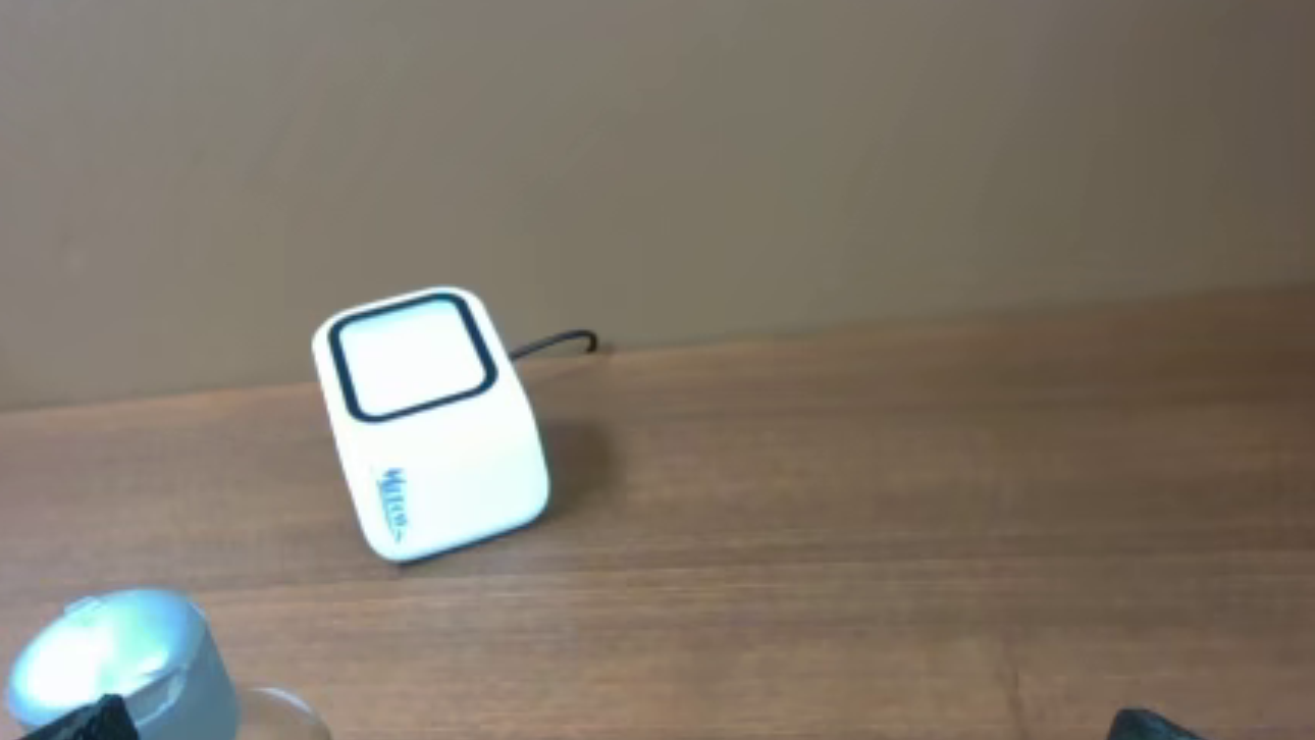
How wide does the hand have to open to take the white scanner at (432, 423) (centimetres)? Answer: 8.8 centimetres
In this picture, how far from the camera is the white scanner at (432, 423) (centimetres)? Answer: 45.2 centimetres
